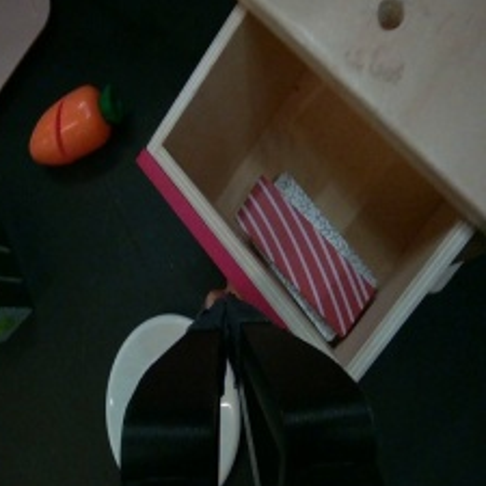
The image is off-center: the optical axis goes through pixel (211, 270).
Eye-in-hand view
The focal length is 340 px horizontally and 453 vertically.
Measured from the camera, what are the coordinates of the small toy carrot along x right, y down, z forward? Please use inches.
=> (-3.8, -3.3, 9.9)
